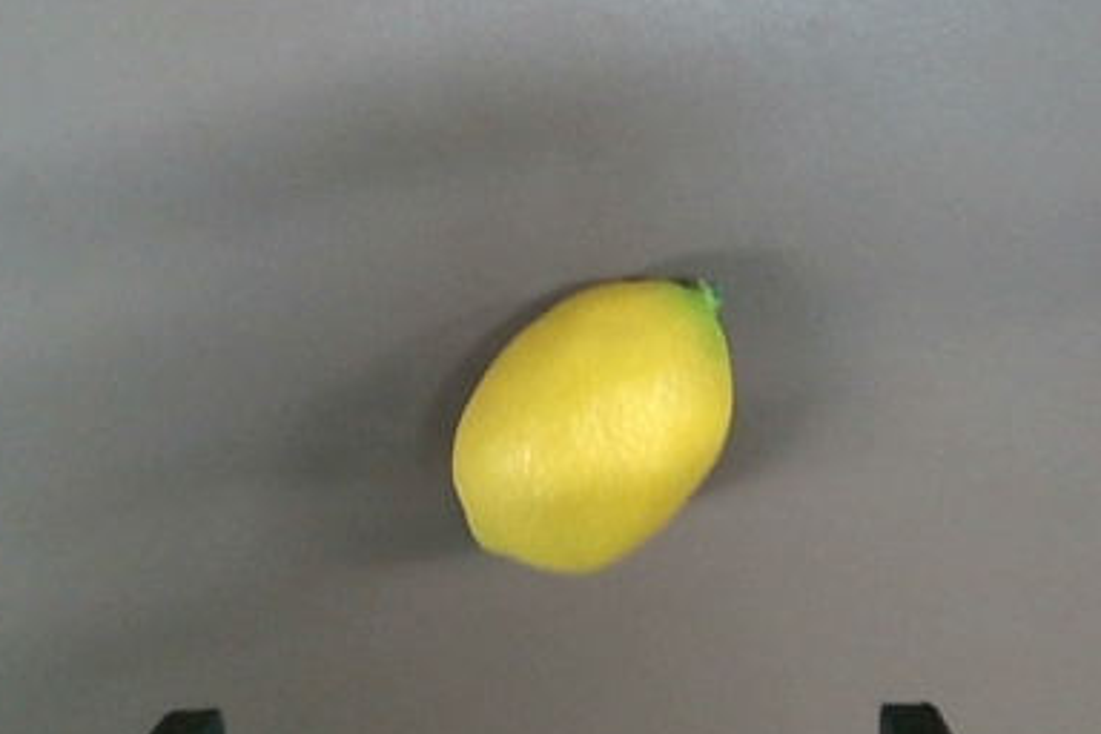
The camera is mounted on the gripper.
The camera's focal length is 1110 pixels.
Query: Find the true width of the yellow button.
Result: no yellow button in this image
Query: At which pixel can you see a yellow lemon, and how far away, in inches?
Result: (594, 425), 11.0 inches
